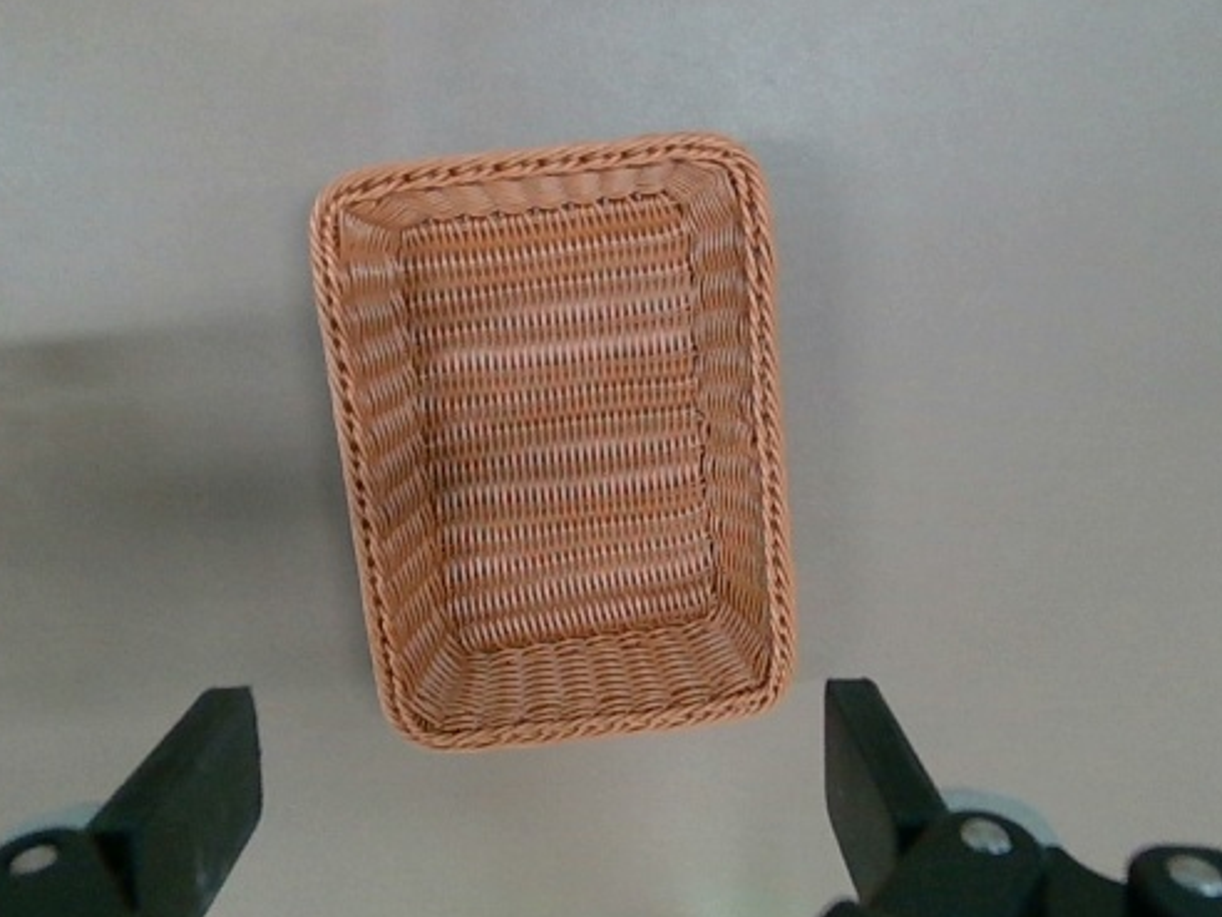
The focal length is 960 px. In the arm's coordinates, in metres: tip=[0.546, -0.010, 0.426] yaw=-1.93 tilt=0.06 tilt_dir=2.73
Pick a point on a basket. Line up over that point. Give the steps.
Basket: at (547, 319)
Going straight down, the gripper lands at: (584, 328)
Error right in the image ≈ -0.022 m
Error up in the image ≈ 0.007 m
Image right, in the arm's axes = (cos(yaw), sin(yaw)) = (cos(-1.93), sin(-1.93)) = (-0.352, -0.936)
Image up, in the arm's axes = (-sin(yaw), cos(yaw)) = (0.936, -0.352)
Move = error right × image right + error up × image up = -0.022 × (-0.352, -0.936) + 0.007 × (0.936, -0.352) = (0.014, 0.018) m
Goal = tip + move = (0.546, -0.010) + (0.014, 0.018) = (0.560, 0.008) m
Length of the move = √(0.014² + 0.018²) = 0.023 m
Lined up to begin with (within 0.02 m)? 0.023 ≥ 0.02, so no
